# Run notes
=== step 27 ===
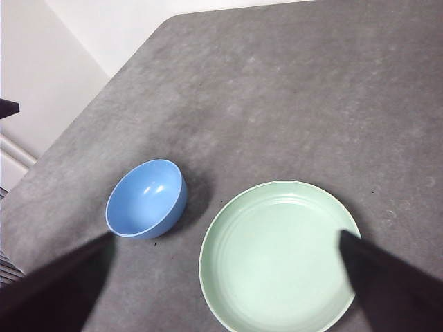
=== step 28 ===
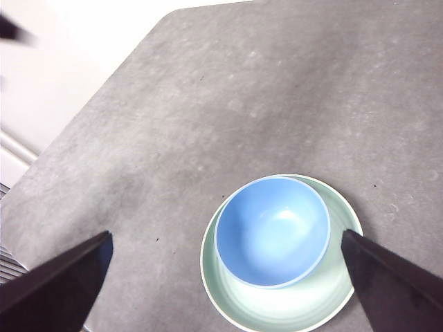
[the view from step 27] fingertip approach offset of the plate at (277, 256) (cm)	21.6
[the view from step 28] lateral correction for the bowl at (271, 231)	right
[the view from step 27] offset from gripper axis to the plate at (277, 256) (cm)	6.2 to the right and 17.5 down
